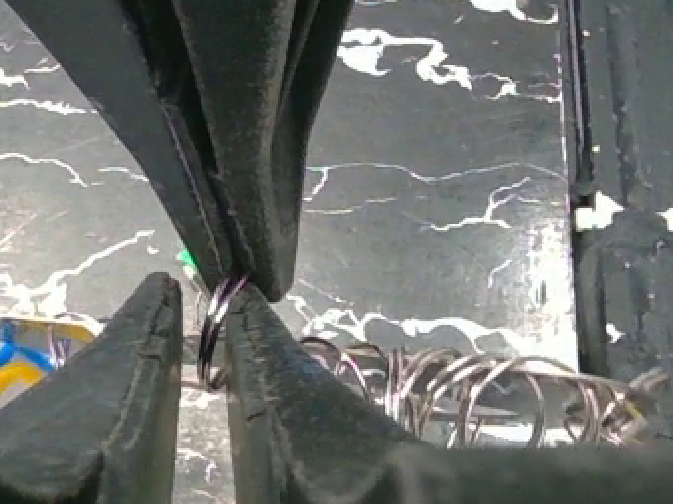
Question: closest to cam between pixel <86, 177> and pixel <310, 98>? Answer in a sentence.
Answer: Pixel <310, 98> is closer to the camera.

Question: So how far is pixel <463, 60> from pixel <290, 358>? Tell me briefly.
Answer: Looks like 277 mm.

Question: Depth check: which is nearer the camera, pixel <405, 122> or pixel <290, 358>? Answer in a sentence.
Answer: The nearer one is pixel <290, 358>.

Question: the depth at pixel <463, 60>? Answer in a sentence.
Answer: It's about 359 mm away.

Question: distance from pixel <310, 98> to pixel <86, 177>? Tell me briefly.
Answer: roughly 222 mm

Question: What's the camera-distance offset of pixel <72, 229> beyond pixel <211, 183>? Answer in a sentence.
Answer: Pixel <72, 229> is 211 mm farther back.

